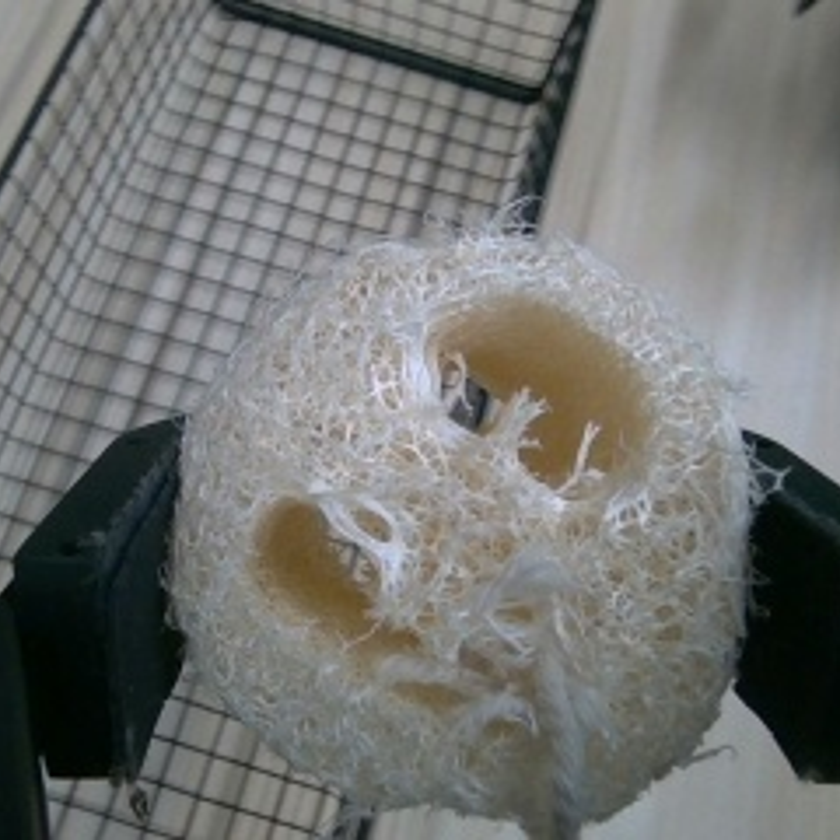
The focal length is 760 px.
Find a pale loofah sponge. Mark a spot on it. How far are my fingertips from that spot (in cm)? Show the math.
Where the fingertips would meet: at (436, 471), depth ~ 11.4 cm
Pale loofah sponge: at (460, 579), depth ~ 7.2 cm
Ahead = object depth - fingertip depth = 7.2 - 11.4 = -4.2 cm
Right of the fingertips ~ -0.1 cm
Down from the fingertips ~ 0.8 cm
Straight-line distance = sqrt(ahead**2 + right**2 + down**2) = sqrt((-4.2)**2 + (-0.1)**2 + 0.8**2) = 4.3 cm
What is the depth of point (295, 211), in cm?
29.8
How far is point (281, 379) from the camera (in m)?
0.077
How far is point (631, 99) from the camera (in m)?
0.324
